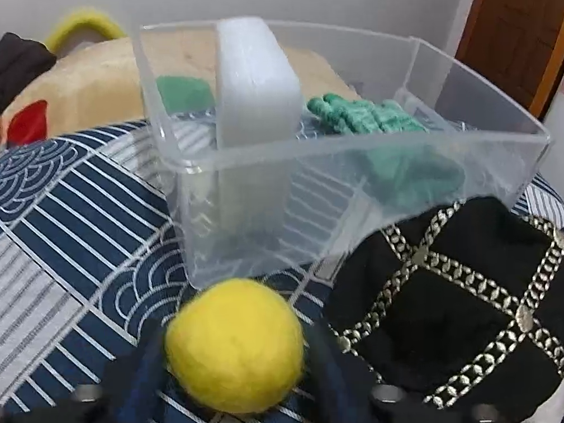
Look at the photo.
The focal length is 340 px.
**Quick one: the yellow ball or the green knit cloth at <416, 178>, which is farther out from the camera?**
The green knit cloth is deeper.

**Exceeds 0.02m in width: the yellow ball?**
yes

